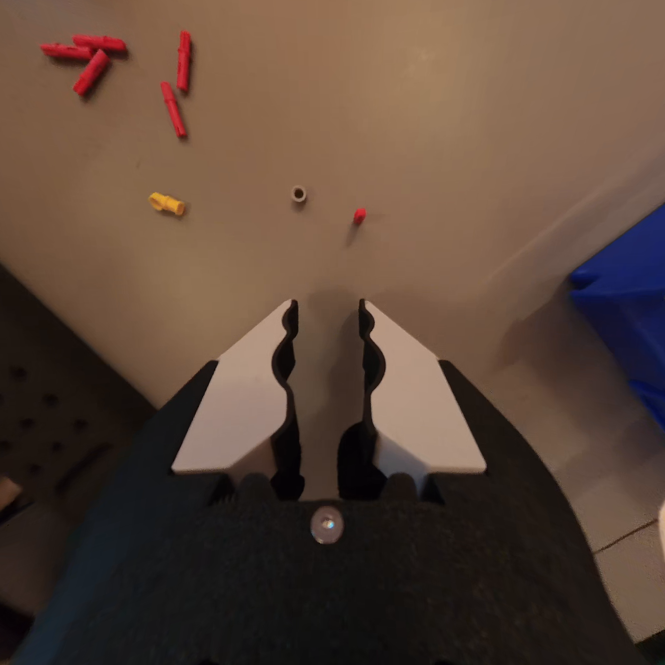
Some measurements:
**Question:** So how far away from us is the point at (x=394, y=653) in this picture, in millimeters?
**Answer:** 37 millimeters

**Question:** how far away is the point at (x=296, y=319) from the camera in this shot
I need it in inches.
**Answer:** 5.2 inches

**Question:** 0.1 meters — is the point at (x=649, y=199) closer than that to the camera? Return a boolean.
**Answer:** false

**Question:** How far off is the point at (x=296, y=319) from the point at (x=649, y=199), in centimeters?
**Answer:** 19.6 centimeters

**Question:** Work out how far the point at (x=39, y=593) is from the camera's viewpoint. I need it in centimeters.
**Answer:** 24.3 centimeters

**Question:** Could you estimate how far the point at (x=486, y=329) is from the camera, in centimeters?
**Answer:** 16.6 centimeters

